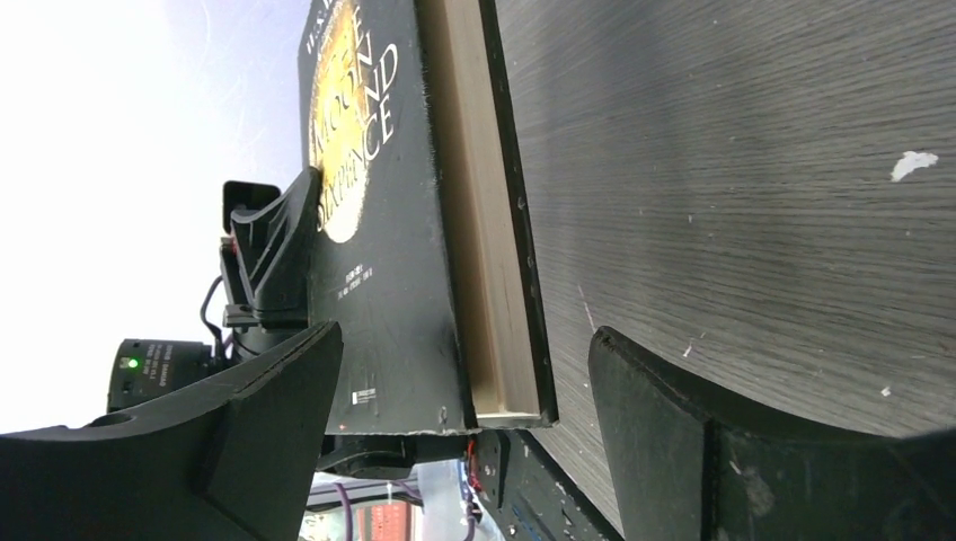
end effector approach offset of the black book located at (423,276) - 0.8cm.
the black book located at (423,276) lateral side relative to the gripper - Left.
